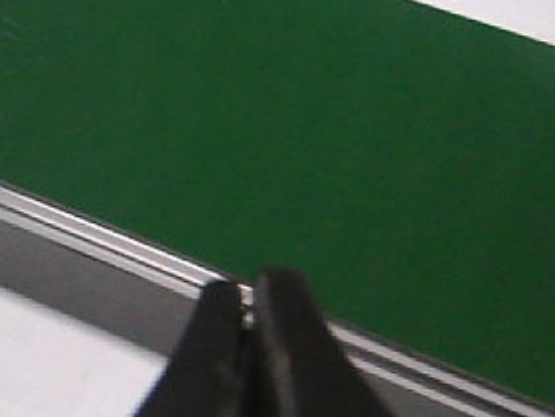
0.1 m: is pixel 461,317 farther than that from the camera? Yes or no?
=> Yes.
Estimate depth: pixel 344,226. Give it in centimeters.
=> 32 cm.
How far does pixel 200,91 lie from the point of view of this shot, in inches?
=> 14 in from the camera.
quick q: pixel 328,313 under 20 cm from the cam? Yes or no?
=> No.
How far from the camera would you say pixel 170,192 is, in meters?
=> Around 0.32 m.
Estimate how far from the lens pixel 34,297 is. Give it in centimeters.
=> Pixel 34,297 sits about 37 cm away.
